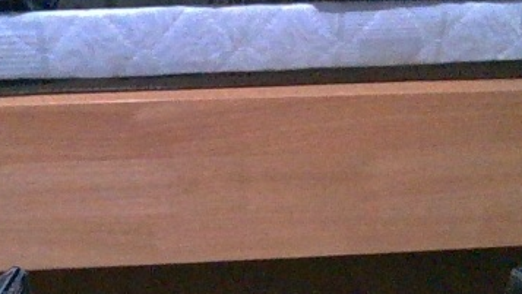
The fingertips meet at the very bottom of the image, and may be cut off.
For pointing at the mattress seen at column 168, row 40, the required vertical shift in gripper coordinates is down.
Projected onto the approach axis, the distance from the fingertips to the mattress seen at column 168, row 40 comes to 382 mm.
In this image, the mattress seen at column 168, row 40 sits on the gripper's left.
